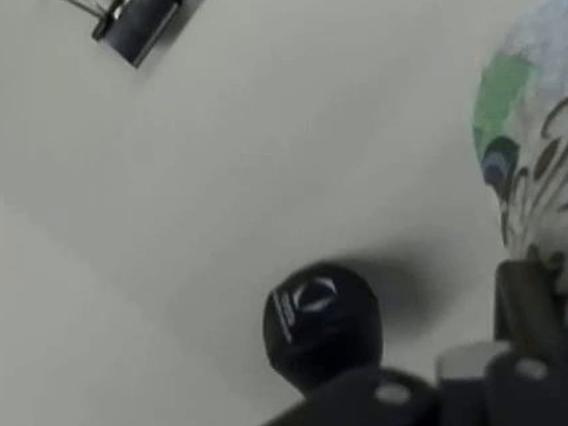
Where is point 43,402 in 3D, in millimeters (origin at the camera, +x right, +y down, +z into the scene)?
(-127, 102, 540)

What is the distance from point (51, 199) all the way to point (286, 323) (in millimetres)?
116

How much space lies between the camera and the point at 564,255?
153 millimetres

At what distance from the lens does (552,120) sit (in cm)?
17.9

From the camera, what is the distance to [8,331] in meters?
0.500

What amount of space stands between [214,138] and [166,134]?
0.77 inches

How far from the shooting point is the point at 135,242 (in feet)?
1.489

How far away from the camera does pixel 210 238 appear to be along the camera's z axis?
0.452 metres

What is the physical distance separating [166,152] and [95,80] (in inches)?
1.73

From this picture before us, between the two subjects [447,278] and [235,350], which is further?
[235,350]

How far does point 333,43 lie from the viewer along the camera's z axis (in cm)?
37.8

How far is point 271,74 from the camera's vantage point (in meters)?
0.388

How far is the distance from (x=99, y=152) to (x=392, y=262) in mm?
145

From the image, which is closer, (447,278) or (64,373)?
(447,278)

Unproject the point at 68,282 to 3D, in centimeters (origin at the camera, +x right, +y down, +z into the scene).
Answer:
(-10.0, 3.3, 47.4)

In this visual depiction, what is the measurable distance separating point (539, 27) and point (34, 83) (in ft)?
0.772

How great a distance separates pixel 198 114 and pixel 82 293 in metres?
0.125

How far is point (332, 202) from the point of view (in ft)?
1.433

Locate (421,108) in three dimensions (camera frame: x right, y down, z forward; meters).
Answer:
(0.057, -0.043, 0.401)

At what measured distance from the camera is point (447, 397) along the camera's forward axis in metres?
0.127
